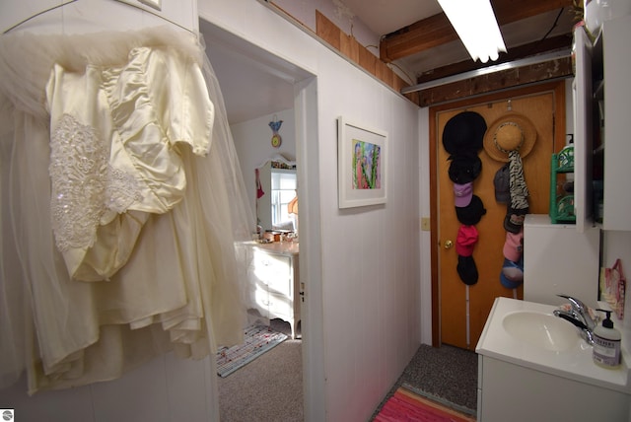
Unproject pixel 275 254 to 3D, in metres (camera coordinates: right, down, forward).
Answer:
(-0.39, 0.43, 2.76)

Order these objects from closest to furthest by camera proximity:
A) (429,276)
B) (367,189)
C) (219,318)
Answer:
(219,318), (367,189), (429,276)

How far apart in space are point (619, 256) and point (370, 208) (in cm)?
111

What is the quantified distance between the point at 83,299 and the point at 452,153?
2.52 meters

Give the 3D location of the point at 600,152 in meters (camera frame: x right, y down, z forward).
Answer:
(1.05, -0.21, 1.02)

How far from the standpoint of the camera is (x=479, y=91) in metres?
2.19

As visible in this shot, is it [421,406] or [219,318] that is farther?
[421,406]

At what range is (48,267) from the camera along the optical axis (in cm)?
51

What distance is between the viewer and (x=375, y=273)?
1832mm

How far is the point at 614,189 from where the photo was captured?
0.83 m

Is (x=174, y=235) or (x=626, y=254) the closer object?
(x=174, y=235)

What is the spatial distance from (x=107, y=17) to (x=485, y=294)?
2778 mm

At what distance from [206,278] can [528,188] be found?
2385 millimetres

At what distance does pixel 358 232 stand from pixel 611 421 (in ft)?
3.92

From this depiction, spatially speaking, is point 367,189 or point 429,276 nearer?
point 367,189

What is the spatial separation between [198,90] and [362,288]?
1431 mm

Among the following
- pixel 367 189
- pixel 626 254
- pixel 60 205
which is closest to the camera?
pixel 60 205

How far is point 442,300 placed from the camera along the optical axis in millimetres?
2529

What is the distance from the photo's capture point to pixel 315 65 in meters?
1.33

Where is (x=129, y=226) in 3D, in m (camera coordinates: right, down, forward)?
(-0.37, 0.03, 0.55)

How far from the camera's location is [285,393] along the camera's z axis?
2.02 m

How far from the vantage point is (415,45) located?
1805mm

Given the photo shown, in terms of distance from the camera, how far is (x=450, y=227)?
96.0 inches
